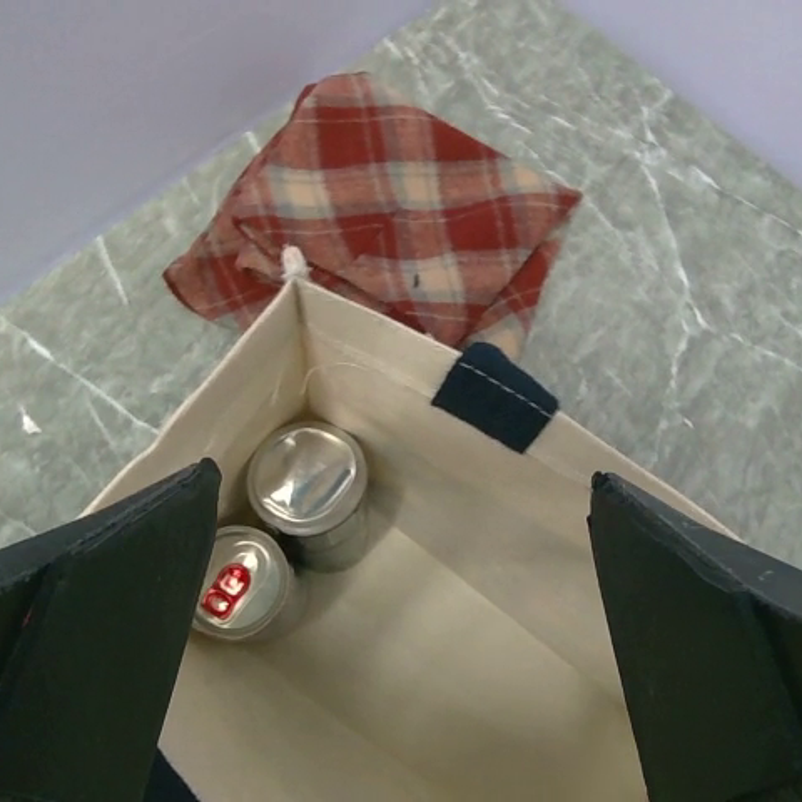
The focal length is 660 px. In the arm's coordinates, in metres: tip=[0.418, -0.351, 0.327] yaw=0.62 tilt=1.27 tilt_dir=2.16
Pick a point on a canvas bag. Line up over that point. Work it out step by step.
Canvas bag: pixel (448, 672)
Where the gripper would land: (371, 605)
Offset right in the picture ~ 0.052 m
Offset up in the picture ~ -0.041 m
Picture right, in the arm's axes = (cos(yaw), sin(yaw)) = (cos(0.62), sin(0.62)) = (0.814, 0.581)
Picture up, in the arm's axes = (-sin(yaw), cos(yaw)) = (-0.581, 0.814)
Move = offset right * picture right + offset up * picture up = 0.052 * (0.814, 0.581) + (-0.041) * (-0.581, 0.814) = (0.066, -0.003) m
New position = tip + move = (0.418, -0.351) + (0.066, -0.003) = (0.484, -0.354) m
Length of the move = sqrt(0.066**2 + (-0.003)**2) = 0.066 m
Lined up before moving (within 0.02 m)? 0.066 >= 0.02, so no
